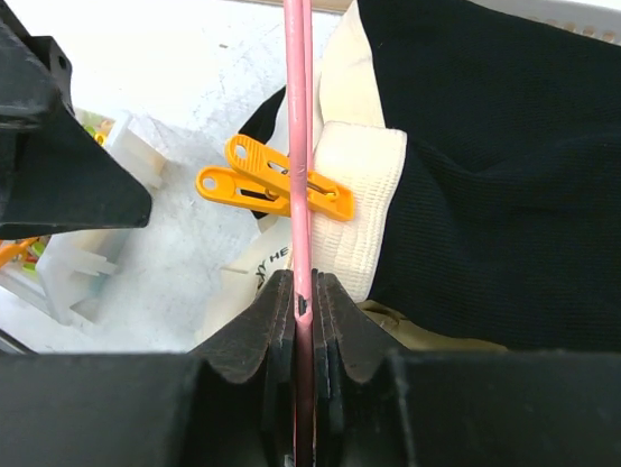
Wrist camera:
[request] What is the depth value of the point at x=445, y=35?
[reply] Around 9.3 inches.
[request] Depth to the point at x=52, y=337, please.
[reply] Depth: 15.9 inches.
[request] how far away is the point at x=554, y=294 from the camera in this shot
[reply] I'd say 6.6 inches.
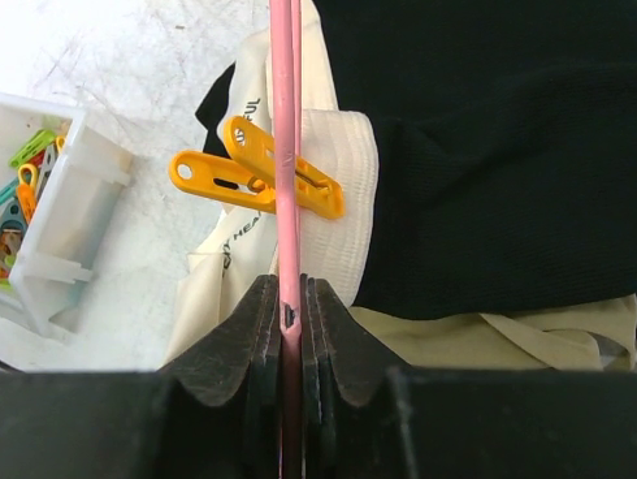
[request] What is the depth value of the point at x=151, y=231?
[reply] Around 16.9 inches.
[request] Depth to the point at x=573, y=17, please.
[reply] Depth: 9.1 inches.
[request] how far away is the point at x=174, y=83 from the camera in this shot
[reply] I'd say 18.1 inches.
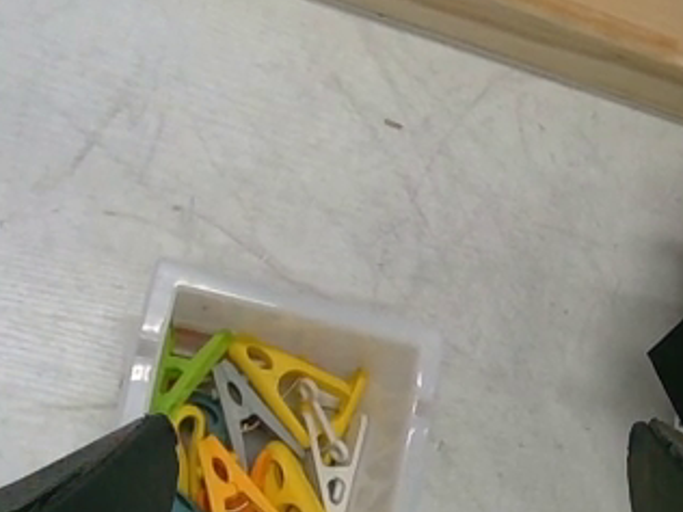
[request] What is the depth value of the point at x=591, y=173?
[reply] Around 19.3 inches.
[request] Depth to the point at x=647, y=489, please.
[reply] Depth: 5.1 inches.
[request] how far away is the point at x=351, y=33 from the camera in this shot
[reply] I'd say 18.3 inches.
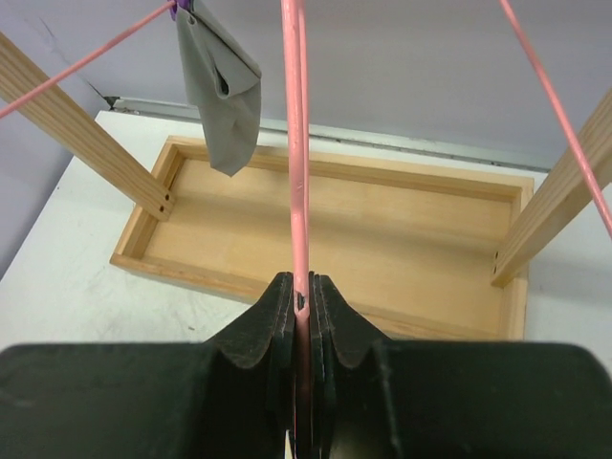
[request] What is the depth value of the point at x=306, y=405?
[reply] Around 3.8 inches.
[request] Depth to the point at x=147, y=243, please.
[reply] Depth: 24.2 inches.
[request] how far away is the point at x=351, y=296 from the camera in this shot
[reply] I'd say 20.4 inches.
